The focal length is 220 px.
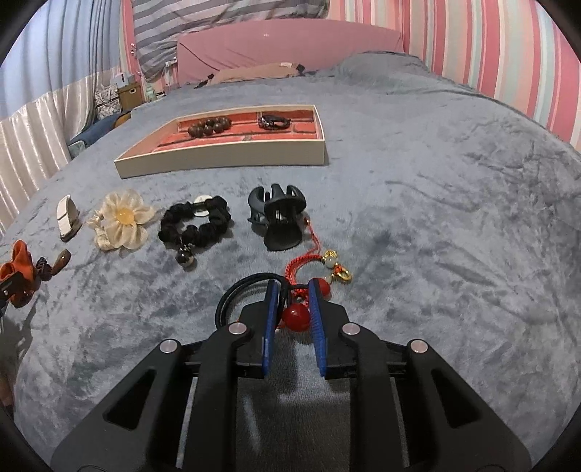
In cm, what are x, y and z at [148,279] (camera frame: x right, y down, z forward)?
(-11.5, 3.9, 15.3)

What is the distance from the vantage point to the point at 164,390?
0.144ft

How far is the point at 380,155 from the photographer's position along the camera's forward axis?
29.4 cm

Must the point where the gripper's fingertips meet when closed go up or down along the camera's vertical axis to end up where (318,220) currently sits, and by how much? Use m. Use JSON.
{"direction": "up", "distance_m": 0.046}

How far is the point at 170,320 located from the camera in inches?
5.13

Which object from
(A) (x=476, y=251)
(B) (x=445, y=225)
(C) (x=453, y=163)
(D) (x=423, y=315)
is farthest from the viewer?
(C) (x=453, y=163)

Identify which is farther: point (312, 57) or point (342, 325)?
point (312, 57)

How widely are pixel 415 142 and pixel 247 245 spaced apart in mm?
337

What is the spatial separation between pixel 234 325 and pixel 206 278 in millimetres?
91

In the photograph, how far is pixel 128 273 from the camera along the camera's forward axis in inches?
6.10

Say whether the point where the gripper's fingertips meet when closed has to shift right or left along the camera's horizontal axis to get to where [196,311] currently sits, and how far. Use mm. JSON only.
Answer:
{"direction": "left", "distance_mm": 66}

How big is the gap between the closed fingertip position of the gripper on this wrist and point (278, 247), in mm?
55

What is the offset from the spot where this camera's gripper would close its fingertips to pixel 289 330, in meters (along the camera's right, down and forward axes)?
(-0.002, 0.025, 0.001)

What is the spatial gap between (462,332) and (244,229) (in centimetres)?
19.5

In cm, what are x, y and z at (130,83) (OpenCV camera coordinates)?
(-157.9, -146.1, 142.4)

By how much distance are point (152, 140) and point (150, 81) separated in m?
2.068

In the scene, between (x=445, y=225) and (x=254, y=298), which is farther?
(x=445, y=225)

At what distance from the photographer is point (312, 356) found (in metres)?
0.116

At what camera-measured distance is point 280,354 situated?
118 mm

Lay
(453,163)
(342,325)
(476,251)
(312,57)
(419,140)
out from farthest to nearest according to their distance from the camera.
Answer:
(312,57), (419,140), (453,163), (476,251), (342,325)

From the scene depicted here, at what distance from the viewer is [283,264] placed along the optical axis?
169 millimetres

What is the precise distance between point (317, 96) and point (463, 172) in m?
0.595

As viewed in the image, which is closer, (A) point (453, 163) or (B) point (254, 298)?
(B) point (254, 298)

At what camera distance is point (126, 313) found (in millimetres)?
129

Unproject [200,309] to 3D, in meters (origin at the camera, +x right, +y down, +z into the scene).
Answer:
(-0.062, 0.054, 0.139)

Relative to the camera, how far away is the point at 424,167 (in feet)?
0.871

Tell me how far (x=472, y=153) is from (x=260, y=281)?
0.397 m
